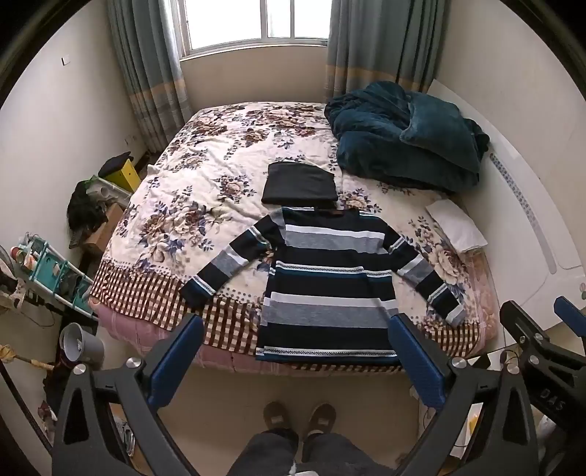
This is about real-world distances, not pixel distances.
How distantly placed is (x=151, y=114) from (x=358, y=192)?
7.617 ft

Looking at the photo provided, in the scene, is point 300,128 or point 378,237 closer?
point 378,237

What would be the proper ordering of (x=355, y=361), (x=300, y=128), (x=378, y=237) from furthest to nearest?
(x=300, y=128) → (x=378, y=237) → (x=355, y=361)

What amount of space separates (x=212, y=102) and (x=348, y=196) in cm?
189.2

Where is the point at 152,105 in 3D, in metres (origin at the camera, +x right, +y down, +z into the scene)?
(-1.530, -1.498, 1.661)

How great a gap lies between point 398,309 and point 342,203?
18.43 inches

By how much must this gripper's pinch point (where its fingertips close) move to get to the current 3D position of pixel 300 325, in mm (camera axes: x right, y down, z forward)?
(11, 185, 480)

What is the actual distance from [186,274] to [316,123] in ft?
3.978

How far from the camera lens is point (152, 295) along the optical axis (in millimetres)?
658

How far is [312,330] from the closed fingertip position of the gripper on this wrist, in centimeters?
51.4

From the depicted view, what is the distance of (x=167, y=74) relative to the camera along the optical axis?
1.394 metres

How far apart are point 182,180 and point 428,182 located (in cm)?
121.5

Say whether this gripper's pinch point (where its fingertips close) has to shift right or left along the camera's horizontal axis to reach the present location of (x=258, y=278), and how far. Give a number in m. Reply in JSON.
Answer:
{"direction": "left", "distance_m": 0.124}

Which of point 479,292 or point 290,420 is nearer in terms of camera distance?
point 479,292

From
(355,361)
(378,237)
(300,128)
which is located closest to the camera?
(355,361)

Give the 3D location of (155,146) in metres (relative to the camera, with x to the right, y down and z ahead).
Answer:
(-1.707, -1.224, 2.136)

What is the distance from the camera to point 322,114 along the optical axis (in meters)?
1.410

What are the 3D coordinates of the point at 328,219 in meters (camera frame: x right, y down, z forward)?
(0.116, -0.105, 0.835)

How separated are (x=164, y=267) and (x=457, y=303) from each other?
1.051 meters

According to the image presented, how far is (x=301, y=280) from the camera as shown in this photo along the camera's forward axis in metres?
0.692

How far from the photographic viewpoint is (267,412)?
86.6 cm

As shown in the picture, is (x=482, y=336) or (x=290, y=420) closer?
(x=482, y=336)

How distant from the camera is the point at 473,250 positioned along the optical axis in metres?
0.757

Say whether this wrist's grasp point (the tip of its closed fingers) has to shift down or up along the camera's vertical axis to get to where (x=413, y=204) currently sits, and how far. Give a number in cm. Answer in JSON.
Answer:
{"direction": "up", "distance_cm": 22.6}

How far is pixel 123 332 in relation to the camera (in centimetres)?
61.4

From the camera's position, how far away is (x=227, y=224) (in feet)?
2.764

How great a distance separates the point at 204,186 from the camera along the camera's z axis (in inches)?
38.21
